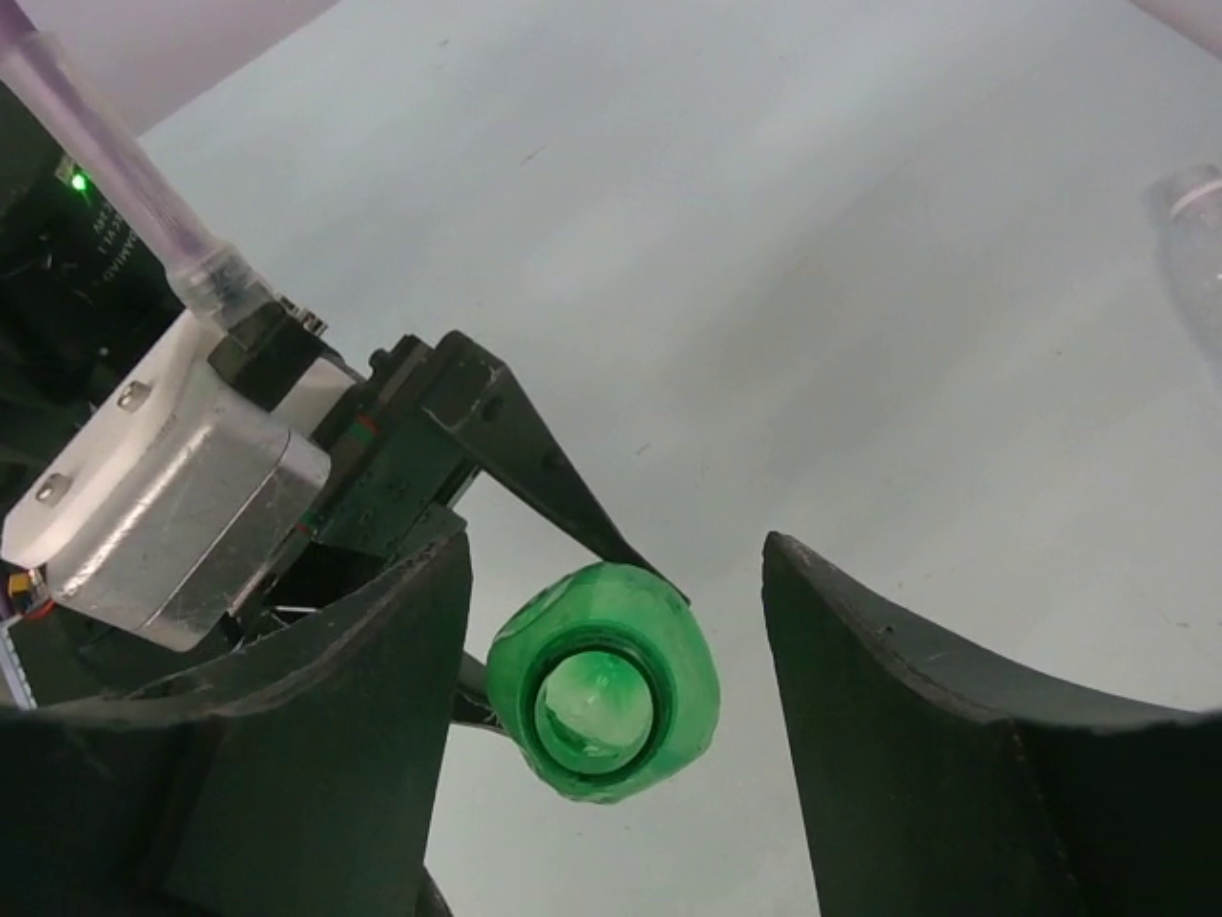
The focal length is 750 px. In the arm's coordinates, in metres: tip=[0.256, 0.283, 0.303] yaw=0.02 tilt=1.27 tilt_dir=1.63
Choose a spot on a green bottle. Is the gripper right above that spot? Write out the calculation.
Green bottle: pixel (604, 692)
Spot straight below the gripper: (632, 583)
Offset right in the image ~ -0.004 m
Offset up in the image ~ -0.028 m
Image right, in the arm's axes = (cos(yaw), sin(yaw)) = (cos(0.02), sin(0.02)) = (1.000, 0.020)
Image up, in the arm's axes = (-sin(yaw), cos(yaw)) = (-0.020, 1.000)
Move = offset right * image right + offset up * image up = -0.004 * (1.000, 0.020) + (-0.028) * (-0.020, 1.000) = (-0.003, -0.028) m
Goal = tip + move = (0.256, 0.283) + (-0.003, -0.028) = (0.253, 0.255) m
Length of the move = sqrt((-0.003)**2 + (-0.028)**2) = 0.028 m
Lined up (within 0.02 m)? 0.028 >= 0.02, so no
